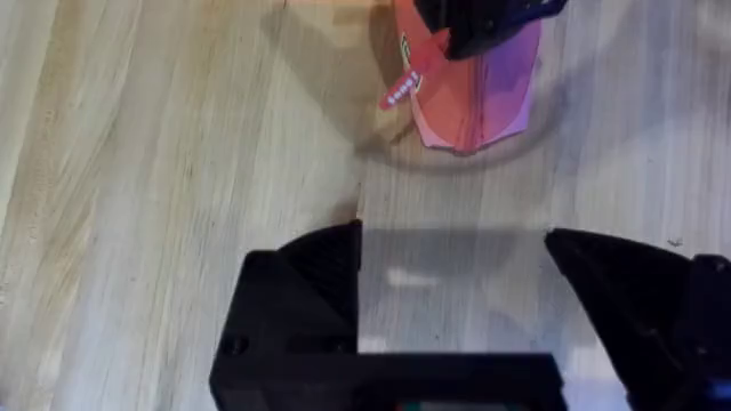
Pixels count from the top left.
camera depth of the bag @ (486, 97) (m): 0.258
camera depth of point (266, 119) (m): 0.345
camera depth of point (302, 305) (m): 0.138
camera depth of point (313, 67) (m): 0.344
